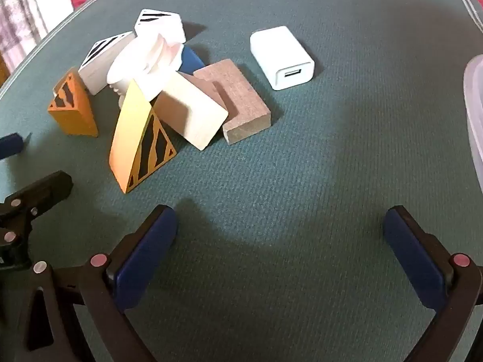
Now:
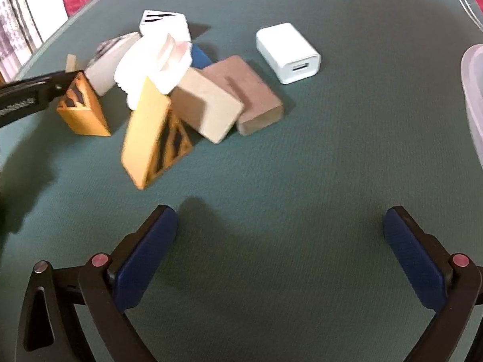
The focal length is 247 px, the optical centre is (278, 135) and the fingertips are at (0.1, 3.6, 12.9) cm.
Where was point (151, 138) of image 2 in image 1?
[135, 142]
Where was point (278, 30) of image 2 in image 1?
[272, 33]
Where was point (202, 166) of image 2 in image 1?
[186, 174]
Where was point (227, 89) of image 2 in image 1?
[212, 95]
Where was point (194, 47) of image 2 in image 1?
[186, 49]
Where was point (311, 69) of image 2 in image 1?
[304, 76]
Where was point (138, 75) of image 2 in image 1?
[127, 77]
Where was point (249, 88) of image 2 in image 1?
[237, 94]
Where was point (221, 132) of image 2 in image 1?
[206, 139]
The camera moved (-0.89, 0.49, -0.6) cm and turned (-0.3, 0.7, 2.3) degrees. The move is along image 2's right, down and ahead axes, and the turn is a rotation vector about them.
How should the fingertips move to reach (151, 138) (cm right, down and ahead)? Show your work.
Same point in image 1: (135, 142)
Lens distortion: too large to triangulate
Estimated depth ≈ 11.5 cm
Right of the camera ≈ -6.6 cm
Down from the camera ≈ 0.2 cm
Offset = (right, down, depth) - fingertips = (-6.6, 0.2, 11.5) - (0.1, 3.6, 12.9) = (-6.7, -3.4, -1.4) cm
Is that point where the fingertips would close? no
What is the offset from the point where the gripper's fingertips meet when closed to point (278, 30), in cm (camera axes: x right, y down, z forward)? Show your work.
Same point in image 1: (272, 33)
Lens distortion: small
Without the rotation = (272, 33) rotated by (0.3, -0.7, -2.3) degrees = (265, 32)
Shift in x = 265 - 278 = -13 px
Pixels from centre = 265 - 278 = -13 px
Depth = (focal length × move right - pixels from centre × move ahead) / shift = (247 × (-0.89) - (-13) × (-0.6)) / (-13) = (-219.83 - 7.8) / (-13) = -227.63 / (-13) = 17.5 cm
Right of the camera ≈ -0.1 cm
Down from the camera ≈ -8.0 cm
Offset = (right, down, depth) - fingertips = (-0.1, -8.0, 17.5) - (0.1, 3.6, 12.9) = (-0.2, -11.6, 4.6) cm
Is that point where the fingertips would close? no
